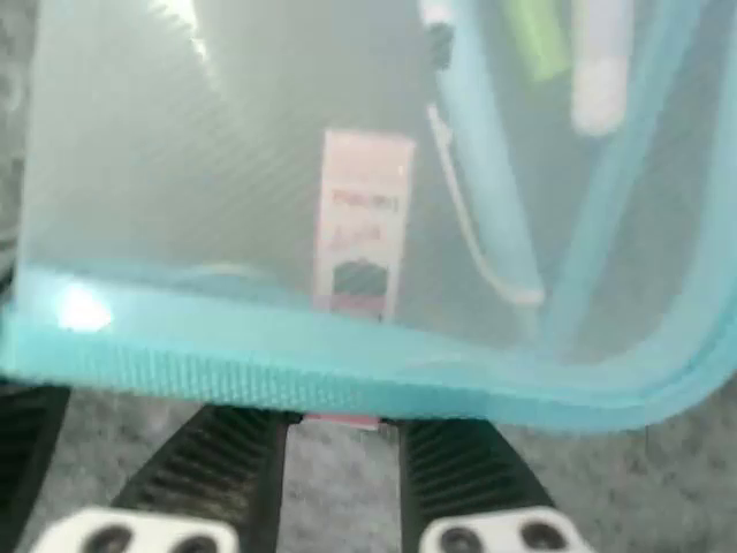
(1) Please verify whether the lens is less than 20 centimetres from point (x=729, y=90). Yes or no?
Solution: Yes.
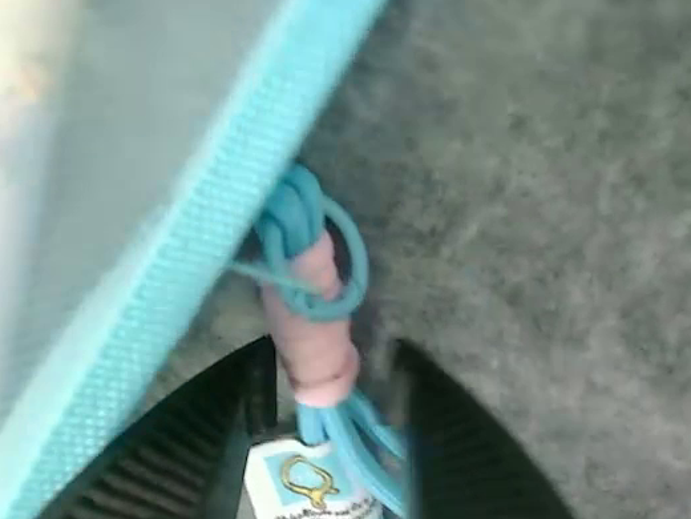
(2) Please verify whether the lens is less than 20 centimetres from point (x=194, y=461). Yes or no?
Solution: Yes.
